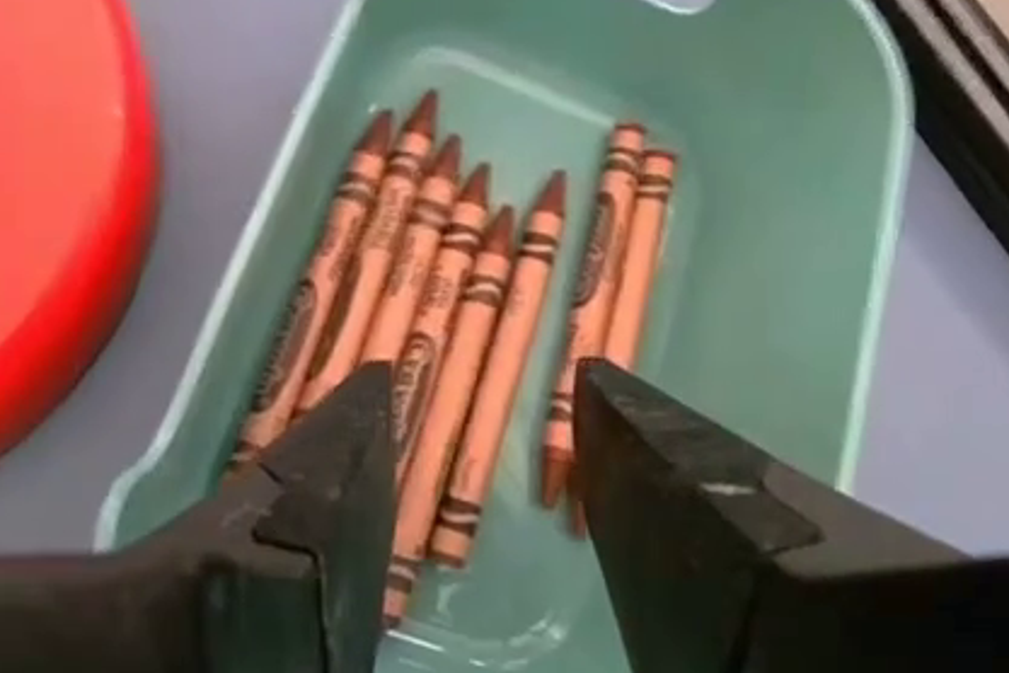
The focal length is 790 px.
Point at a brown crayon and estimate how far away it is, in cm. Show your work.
Pixel: (463, 504)
Edge pixels: (445, 563), (560, 176)
Span in the image = sqrt((560 - 445)^2 + (563 - 176)^2) = 404 px
True span: about 8.9 cm
Depth = focal length * true span / span in the image = 790 * 8.9 / 404 = 17.4 cm
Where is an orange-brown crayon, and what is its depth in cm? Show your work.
Pixel: (623, 156)
Edge pixels: (547, 506), (632, 124)
Span in the image = sqrt((632 - 547)^2 + (506 - 124)^2) = 391 px
True span: about 9.1 cm
Depth = focal length * true span / span in the image = 790 * 9.1 / 391 = 18.4 cm
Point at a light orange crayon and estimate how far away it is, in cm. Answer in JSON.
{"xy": [344, 330], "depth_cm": 16.2}
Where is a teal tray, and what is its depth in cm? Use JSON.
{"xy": [758, 81], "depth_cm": 16.6}
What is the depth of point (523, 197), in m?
0.18
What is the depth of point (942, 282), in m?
0.21
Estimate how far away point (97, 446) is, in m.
0.15
